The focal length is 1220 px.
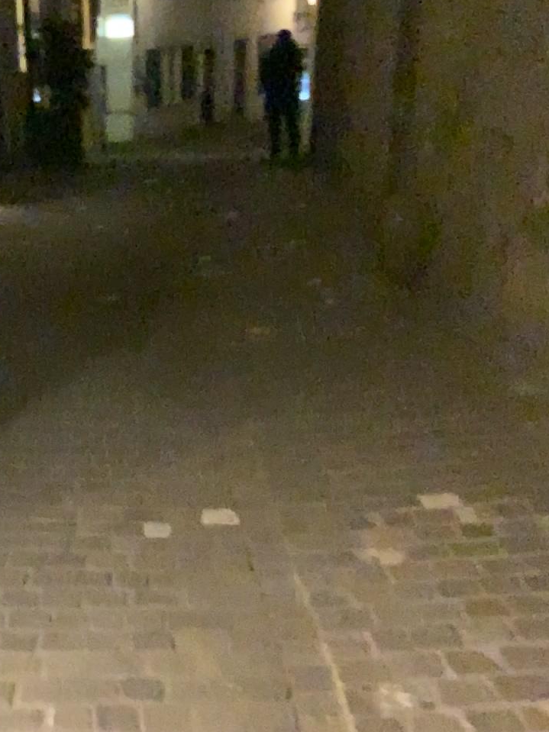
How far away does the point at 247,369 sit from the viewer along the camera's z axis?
472cm

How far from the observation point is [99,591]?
2831 mm

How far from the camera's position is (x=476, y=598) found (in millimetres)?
2874

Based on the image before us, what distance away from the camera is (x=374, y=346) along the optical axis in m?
5.04

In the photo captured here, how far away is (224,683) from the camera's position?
2.47 metres

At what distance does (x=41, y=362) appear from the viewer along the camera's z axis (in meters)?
4.67

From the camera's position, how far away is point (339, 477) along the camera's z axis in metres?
3.63

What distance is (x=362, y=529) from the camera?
3267 millimetres

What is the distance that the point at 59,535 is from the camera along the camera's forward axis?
314 cm
